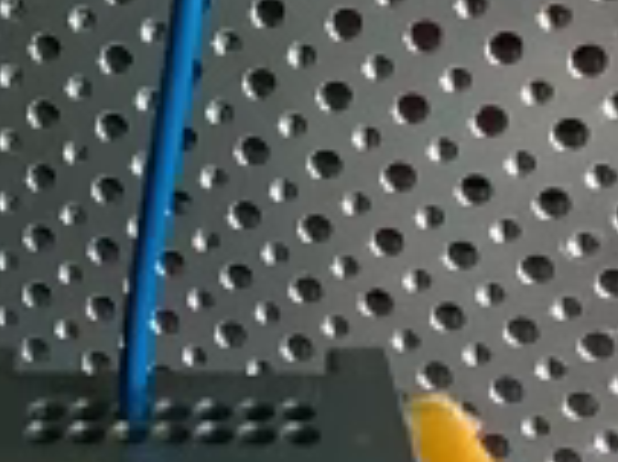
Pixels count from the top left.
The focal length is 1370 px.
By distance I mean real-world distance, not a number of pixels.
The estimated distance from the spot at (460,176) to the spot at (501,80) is 2.9 cm.
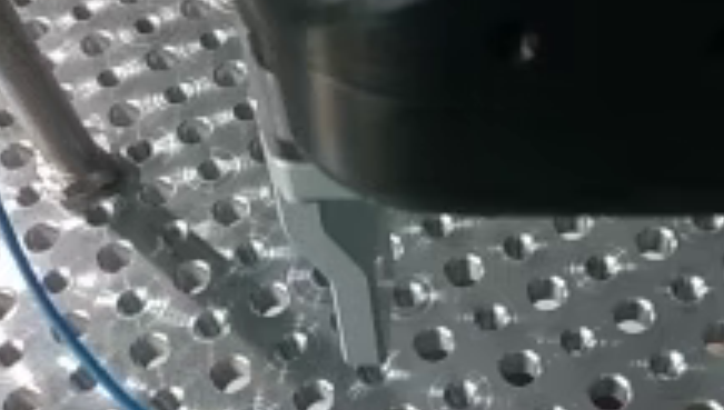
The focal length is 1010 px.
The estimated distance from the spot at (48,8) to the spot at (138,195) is 7.6 cm.
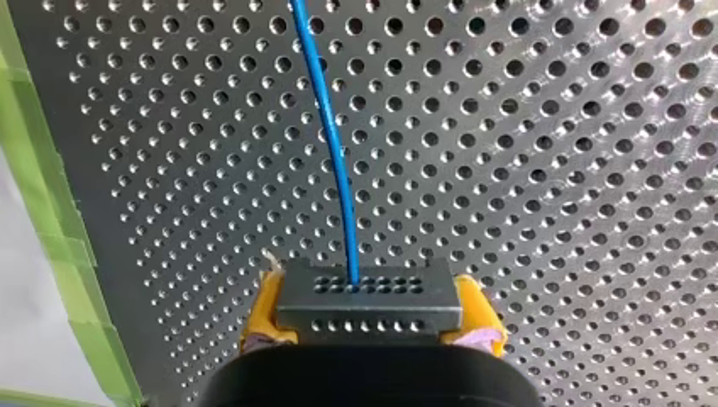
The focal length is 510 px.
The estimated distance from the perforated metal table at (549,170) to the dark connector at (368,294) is 20.3 cm.
